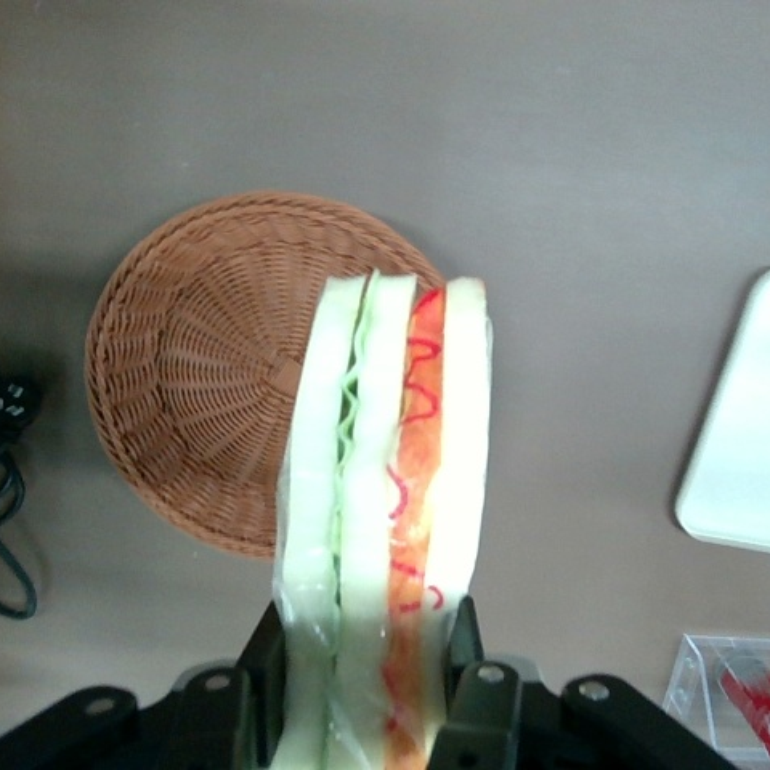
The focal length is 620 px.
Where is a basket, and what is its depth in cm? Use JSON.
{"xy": [199, 329], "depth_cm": 49.5}
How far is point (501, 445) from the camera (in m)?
0.565
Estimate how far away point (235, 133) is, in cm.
46.8
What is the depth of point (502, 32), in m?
0.467
